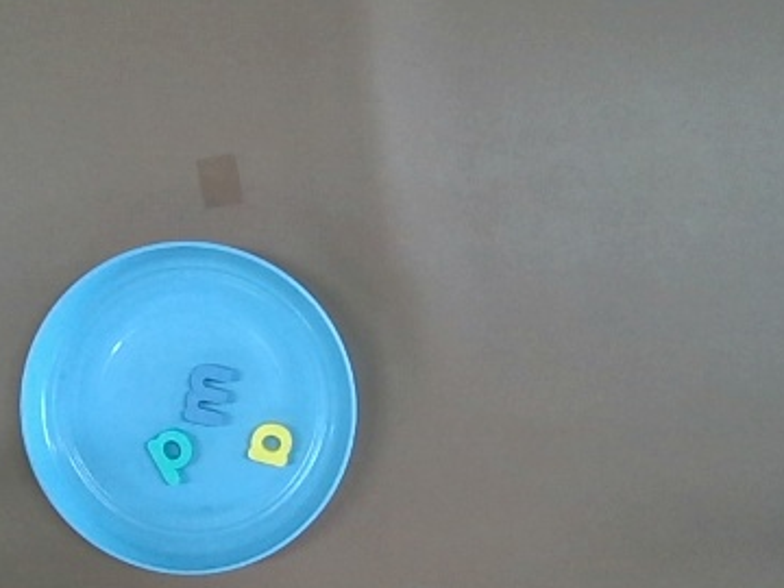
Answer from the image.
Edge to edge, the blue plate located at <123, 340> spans 20.0 centimeters.
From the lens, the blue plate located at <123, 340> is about 51.3 centimeters away.
